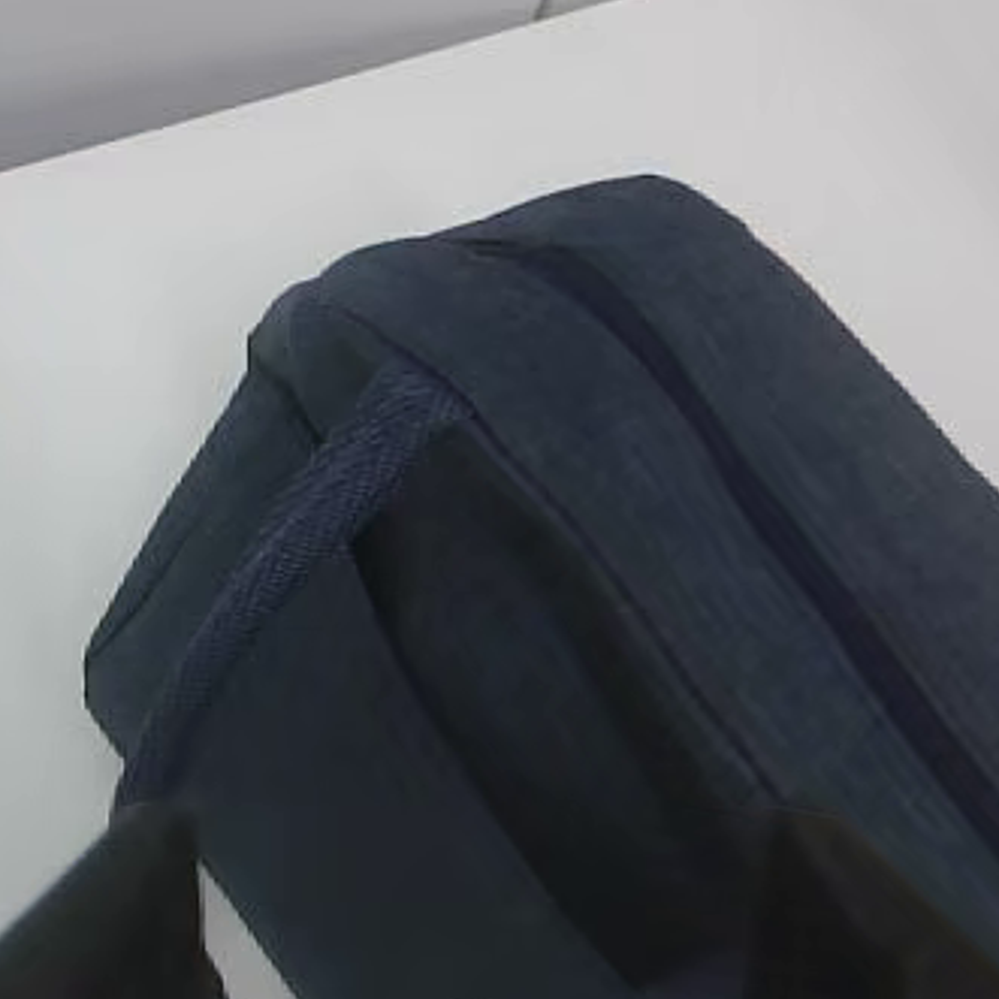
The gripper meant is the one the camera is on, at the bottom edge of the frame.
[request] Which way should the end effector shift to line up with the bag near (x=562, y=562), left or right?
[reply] right
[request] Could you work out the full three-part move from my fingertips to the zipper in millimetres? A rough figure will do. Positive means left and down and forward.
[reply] -15, -18, 191
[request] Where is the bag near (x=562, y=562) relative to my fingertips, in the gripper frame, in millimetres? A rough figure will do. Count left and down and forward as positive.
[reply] -15, 24, 139
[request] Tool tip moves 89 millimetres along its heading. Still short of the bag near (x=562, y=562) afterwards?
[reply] Yes.
